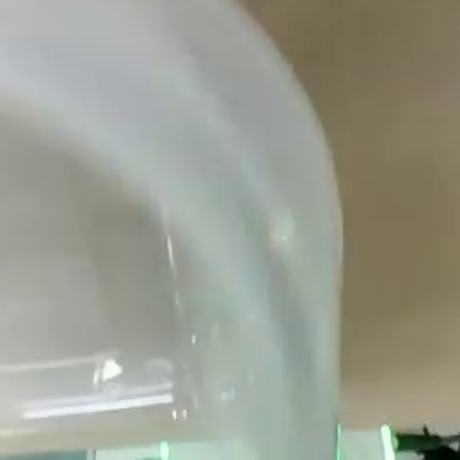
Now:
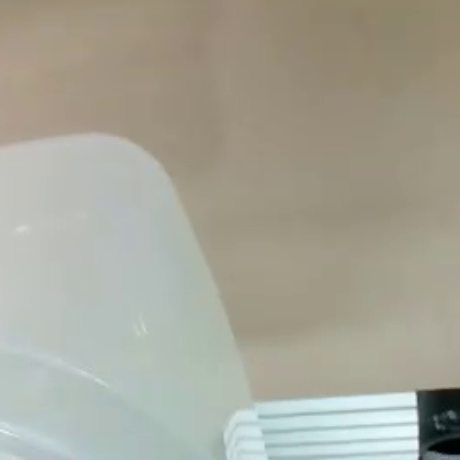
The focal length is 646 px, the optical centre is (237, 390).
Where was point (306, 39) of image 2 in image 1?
out of view
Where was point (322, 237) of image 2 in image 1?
out of view
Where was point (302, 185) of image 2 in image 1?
out of view
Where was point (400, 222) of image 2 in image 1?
out of view
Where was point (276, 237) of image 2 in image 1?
out of view
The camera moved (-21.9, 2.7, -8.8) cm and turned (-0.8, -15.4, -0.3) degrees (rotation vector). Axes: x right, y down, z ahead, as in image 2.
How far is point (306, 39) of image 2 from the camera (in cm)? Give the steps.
Same point in image 1: out of view, so can't triangulate
Depth ≈ 20.5 cm
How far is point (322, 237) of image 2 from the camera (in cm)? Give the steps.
Same point in image 1: out of view, so can't triangulate
Depth ≈ 28.4 cm
